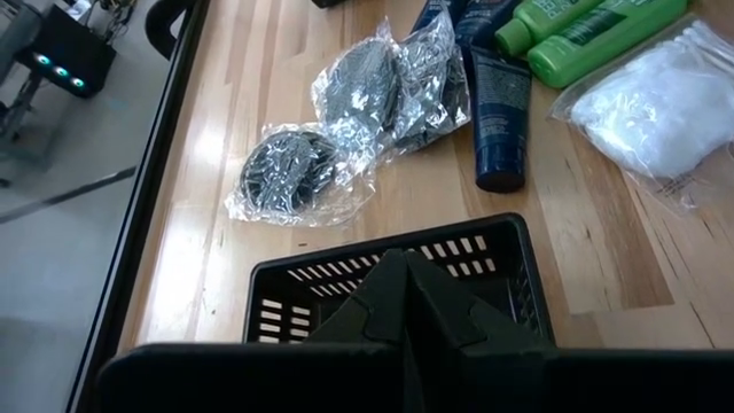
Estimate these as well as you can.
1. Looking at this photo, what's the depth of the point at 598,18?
about 21.9cm
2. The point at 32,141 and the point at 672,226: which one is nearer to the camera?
the point at 672,226
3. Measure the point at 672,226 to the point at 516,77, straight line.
about 12.5cm
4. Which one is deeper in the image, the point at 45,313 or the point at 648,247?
the point at 45,313
